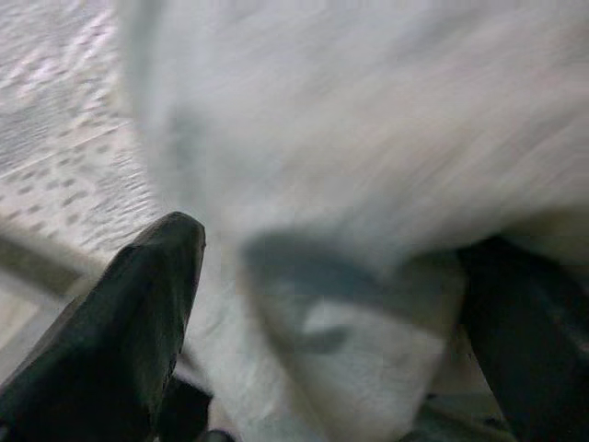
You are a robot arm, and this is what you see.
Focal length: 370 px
Farther one, the surface at (307, 378) or the surface at (16, 112)?

the surface at (16, 112)

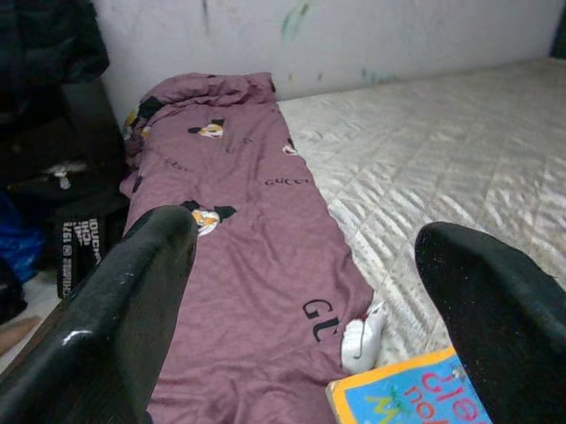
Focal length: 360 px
Farther one, the surface at (284, 307) or the surface at (366, 215)?

the surface at (366, 215)

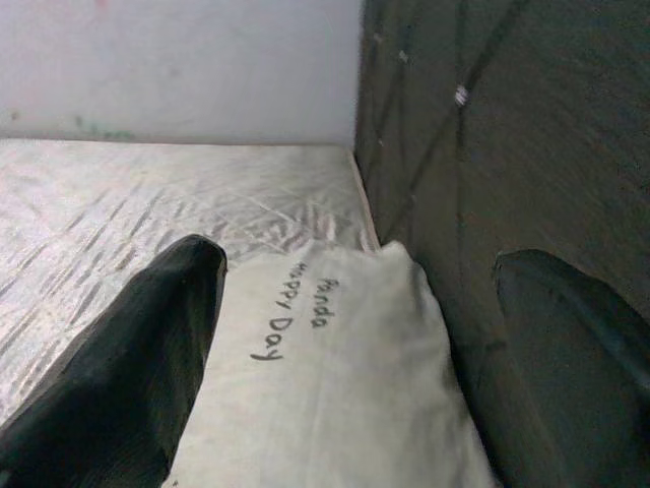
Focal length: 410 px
Farther one, the surface at (393, 219) or the surface at (320, 355)?

the surface at (393, 219)

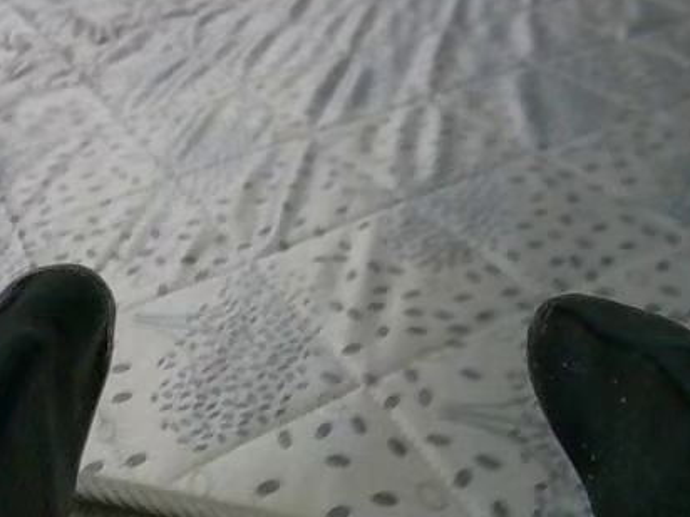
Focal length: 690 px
Farther one, the surface at (660, 481) or the surface at (486, 61)?

the surface at (486, 61)

